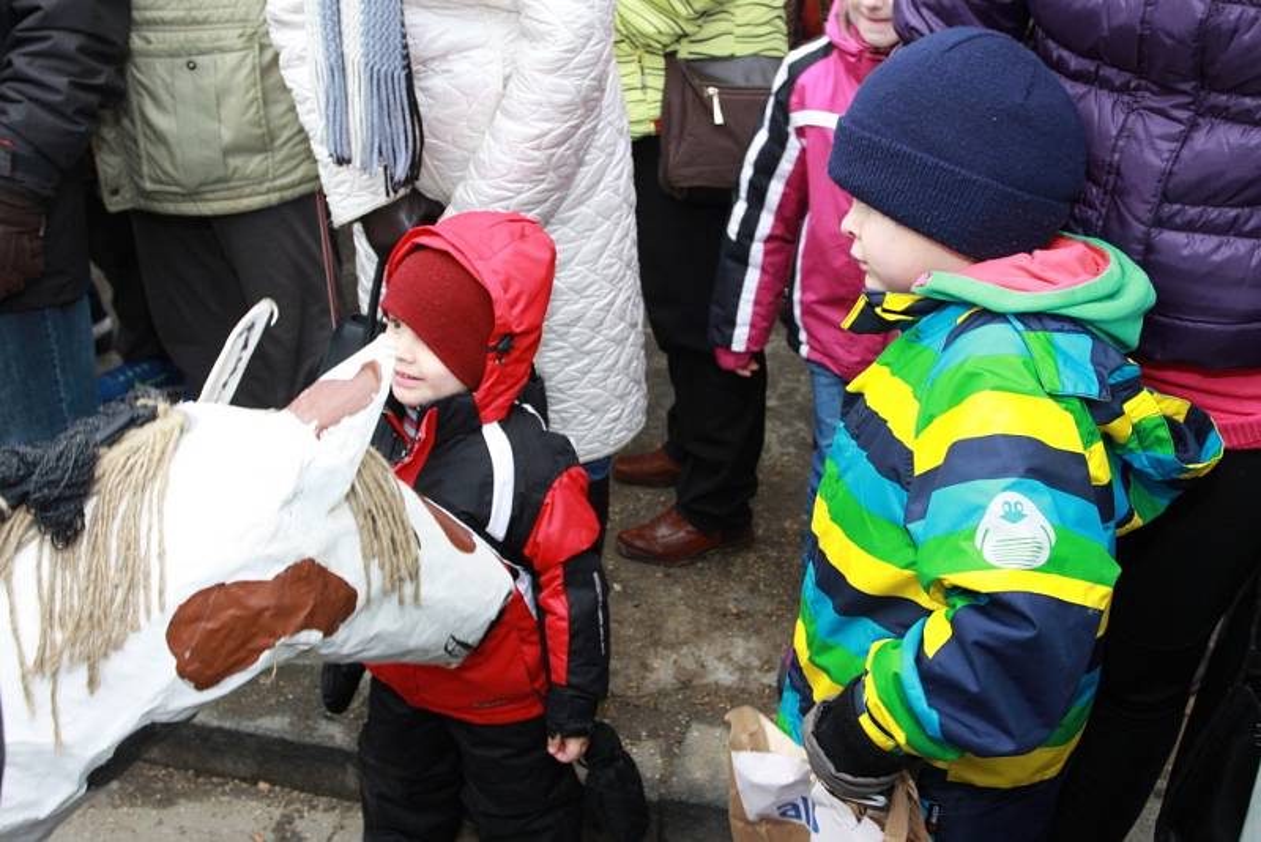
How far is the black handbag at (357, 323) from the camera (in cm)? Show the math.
Opposite edges: (384, 273), (319, 373)
Actual size ≈ 21.0 cm
Size in the image = √((384 - 319)² + (373 - 273)²) = 119 px
Focal length ≈ 1360 px
Distance = focal length × actual size / size in the image = 1360 × 21.0 / 119 = 240.0 cm
